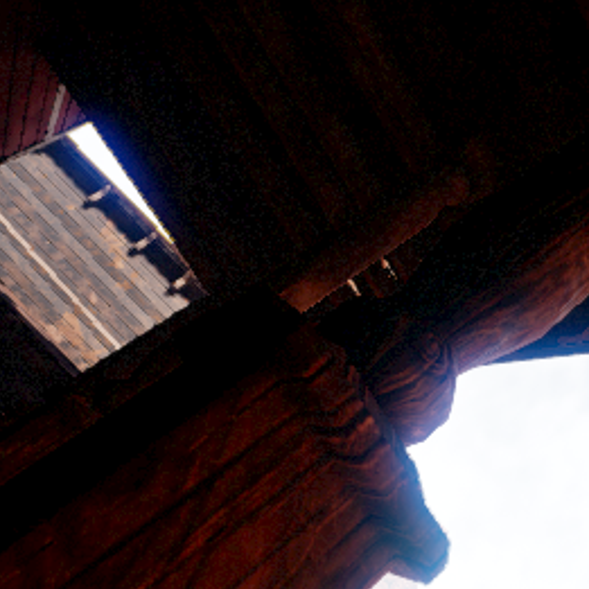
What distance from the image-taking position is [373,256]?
3.23 m

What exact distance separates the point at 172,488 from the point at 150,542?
53 millimetres

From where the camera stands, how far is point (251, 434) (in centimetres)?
72

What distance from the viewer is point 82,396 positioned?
2.63 meters

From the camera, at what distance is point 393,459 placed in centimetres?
73

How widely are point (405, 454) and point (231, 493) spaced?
0.22 m

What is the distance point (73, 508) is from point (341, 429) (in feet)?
0.84

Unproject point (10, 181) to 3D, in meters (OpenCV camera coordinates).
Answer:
(-5.61, -2.11, 16.00)

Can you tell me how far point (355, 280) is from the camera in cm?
520

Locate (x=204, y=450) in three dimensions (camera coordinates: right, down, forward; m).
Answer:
(-0.08, 0.15, 0.70)

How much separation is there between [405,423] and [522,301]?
239 millimetres

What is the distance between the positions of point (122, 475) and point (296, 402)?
182 millimetres

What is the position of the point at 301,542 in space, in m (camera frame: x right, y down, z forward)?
(0.01, 0.26, 0.72)

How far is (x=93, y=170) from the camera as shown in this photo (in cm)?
1631

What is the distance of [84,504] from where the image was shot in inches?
25.7

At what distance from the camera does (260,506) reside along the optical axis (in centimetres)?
71

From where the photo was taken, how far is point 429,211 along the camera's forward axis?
336cm
